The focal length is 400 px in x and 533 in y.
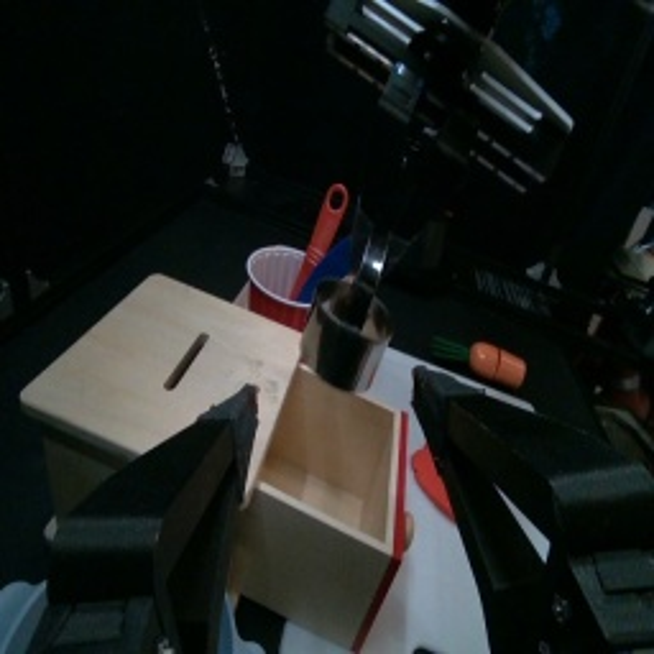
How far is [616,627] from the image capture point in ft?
0.208

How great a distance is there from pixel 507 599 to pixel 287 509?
0.154 m

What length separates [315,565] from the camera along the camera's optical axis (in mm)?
248

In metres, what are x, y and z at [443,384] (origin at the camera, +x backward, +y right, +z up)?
(-0.126, 0.037, -0.013)

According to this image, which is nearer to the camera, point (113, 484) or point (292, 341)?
point (113, 484)

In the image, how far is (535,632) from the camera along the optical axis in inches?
3.30

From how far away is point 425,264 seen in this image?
69.1 centimetres

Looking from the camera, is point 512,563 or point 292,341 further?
point 292,341

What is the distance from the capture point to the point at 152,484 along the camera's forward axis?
83mm

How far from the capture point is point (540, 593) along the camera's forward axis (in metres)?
0.081

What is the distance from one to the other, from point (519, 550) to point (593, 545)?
37mm

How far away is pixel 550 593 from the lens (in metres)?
0.076

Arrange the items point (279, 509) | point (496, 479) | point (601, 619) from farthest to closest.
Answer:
point (279, 509)
point (496, 479)
point (601, 619)

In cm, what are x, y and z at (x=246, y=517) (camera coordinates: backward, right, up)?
(-24.4, -4.9, -8.7)

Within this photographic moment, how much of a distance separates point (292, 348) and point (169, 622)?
236mm

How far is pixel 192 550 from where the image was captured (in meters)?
0.108

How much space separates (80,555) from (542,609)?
0.089m

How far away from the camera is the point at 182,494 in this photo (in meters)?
0.081

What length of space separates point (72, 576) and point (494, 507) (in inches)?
4.03

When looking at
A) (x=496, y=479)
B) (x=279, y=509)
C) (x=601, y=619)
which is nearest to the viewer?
(x=601, y=619)

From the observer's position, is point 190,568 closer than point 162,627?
No

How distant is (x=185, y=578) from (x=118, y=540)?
3.9 centimetres

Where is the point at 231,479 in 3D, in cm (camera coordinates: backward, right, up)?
(-12.0, -2.9, -3.4)
